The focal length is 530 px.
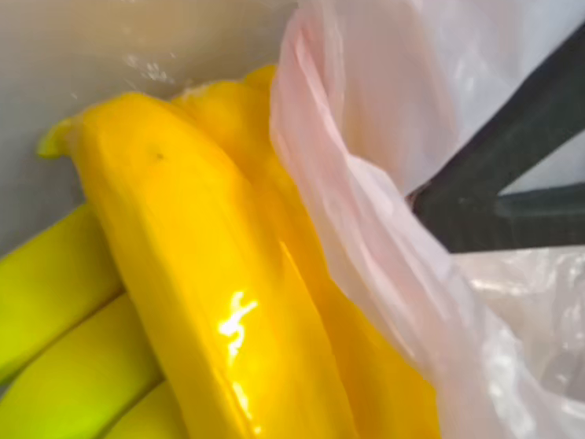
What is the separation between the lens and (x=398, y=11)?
0.297 feet

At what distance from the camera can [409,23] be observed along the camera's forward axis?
90mm

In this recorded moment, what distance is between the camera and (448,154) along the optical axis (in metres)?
0.093

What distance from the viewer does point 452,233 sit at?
0.099 m

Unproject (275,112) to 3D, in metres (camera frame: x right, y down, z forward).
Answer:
(-0.004, -0.021, 0.112)

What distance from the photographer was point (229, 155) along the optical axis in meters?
0.116

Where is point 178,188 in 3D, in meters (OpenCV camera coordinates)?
(-0.023, -0.006, 0.105)

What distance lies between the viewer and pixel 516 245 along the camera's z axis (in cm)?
9.7

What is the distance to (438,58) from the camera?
88mm

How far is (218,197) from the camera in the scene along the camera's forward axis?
10.7cm

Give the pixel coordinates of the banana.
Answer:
[237, 308]
